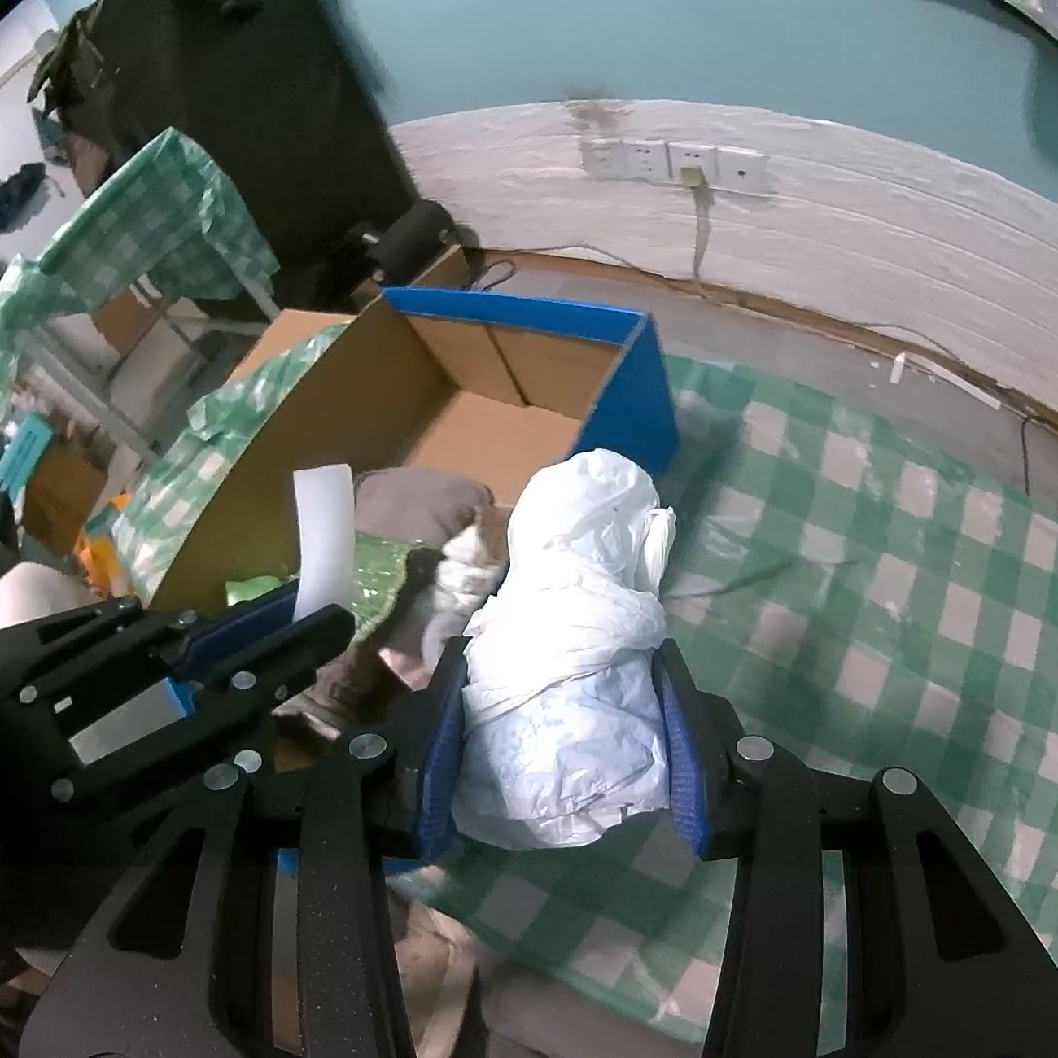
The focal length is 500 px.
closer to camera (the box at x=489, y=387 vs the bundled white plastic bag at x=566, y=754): The bundled white plastic bag.
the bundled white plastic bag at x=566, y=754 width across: 0.038 m.
